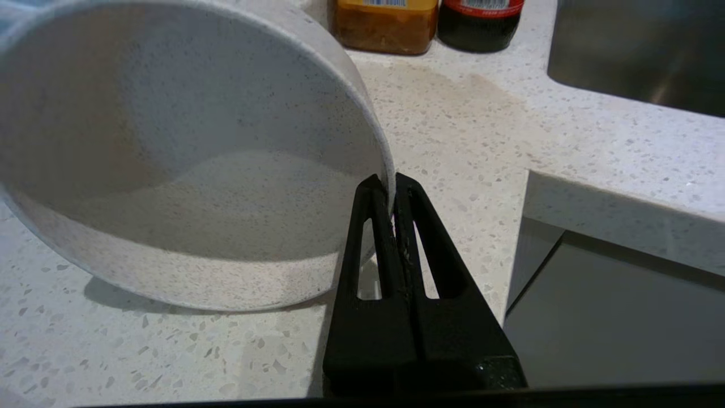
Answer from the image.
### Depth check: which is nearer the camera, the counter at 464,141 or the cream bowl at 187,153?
the cream bowl

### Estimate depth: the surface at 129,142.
14.7 centimetres

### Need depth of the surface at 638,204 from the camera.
19.7 centimetres

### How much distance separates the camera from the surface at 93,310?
16.1 centimetres

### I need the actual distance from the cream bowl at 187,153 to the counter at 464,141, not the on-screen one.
15.9 centimetres

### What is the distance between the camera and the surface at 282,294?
16.1 centimetres

